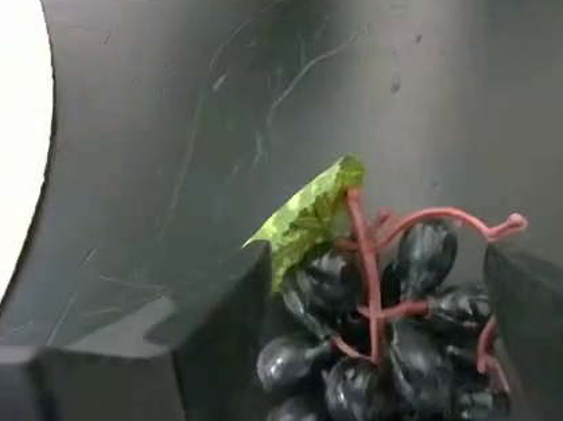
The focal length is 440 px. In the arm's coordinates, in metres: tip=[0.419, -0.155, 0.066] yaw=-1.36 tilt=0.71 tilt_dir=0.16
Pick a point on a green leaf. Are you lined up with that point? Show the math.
Green leaf: pixel (305, 223)
Going straight down, the gripper lands at: (370, 274)
Gap right in the picture ≈ -0.020 m
Gap up in the picture ≈ 0.015 m
Picture right, in the arm's axes = (cos(yaw), sin(yaw)) = (cos(-1.36), sin(-1.36)) = (0.209, -0.978)
Picture up, in the arm's axes = (-sin(yaw), cos(yaw)) = (0.978, 0.209)
Move = gap right × picture right + gap up × picture up = -0.020 × (0.209, -0.978) + 0.015 × (0.978, 0.209) = (0.010, 0.023) m
Target = tip + move = (0.419, -0.155) + (0.010, 0.023) = (0.429, -0.132) m
Distance to move = √(0.010² + 0.023²) = 0.025 m
Lined up (within 0.02 m)? 0.025 ≥ 0.02, so no
